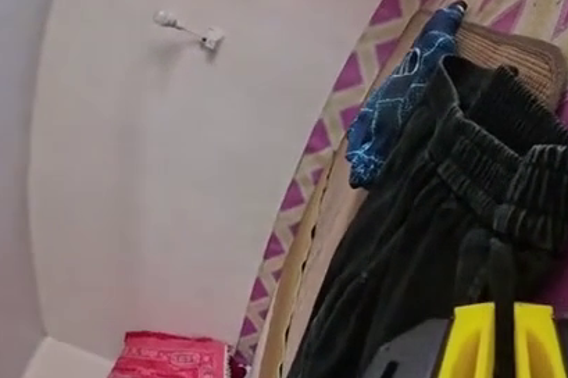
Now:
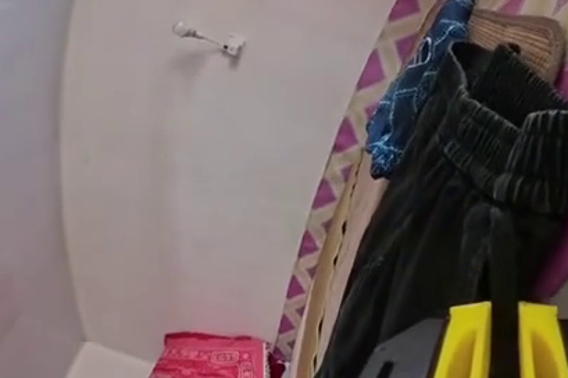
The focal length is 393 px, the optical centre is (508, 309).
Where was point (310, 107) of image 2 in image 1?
[284, 107]
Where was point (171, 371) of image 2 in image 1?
[130, 371]
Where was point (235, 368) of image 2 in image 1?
[195, 371]
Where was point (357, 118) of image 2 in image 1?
[331, 121]
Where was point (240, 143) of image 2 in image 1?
[211, 140]
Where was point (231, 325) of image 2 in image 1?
[192, 326]
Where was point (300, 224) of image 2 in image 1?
[267, 225]
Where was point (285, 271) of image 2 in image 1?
[250, 273]
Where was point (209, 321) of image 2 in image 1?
[170, 321]
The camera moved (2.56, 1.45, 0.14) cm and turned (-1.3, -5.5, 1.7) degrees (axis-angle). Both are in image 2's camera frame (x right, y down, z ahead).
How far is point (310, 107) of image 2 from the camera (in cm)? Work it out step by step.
Same point in image 1: (284, 107)
Lens distortion: too large to triangulate
Depth by eye ≈ 217.2 cm
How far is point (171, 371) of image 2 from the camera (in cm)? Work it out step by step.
Same point in image 1: (130, 371)
Lens distortion: too large to triangulate
Depth by eye ≈ 271.5 cm
